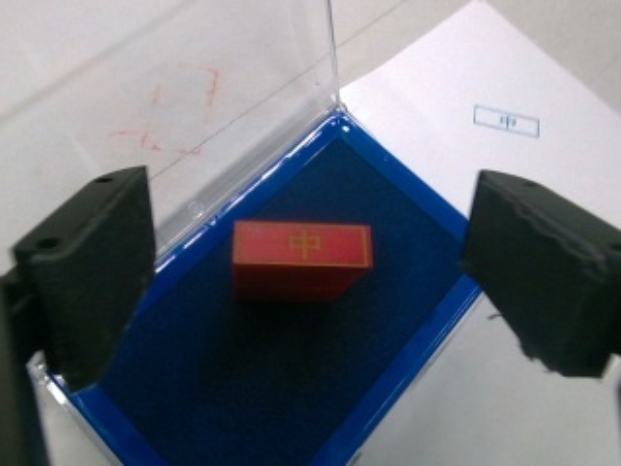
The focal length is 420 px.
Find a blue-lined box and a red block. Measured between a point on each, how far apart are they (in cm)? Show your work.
Blue-lined box: at (375, 387), depth: about 12.7 cm
Red block: at (303, 259), depth: about 10.0 cm
Offset in the image plane: about 4.7 cm
Depth offset = 12.7 - 10.0 = 2.7 cm
Distance = sqrt(offset in the image plane^2 + depth offset^2) = sqrt(4.7^2 + 2.7^2) = 5.4 cm
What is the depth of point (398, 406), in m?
0.140
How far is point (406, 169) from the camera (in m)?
0.155
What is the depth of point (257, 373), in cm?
12.7
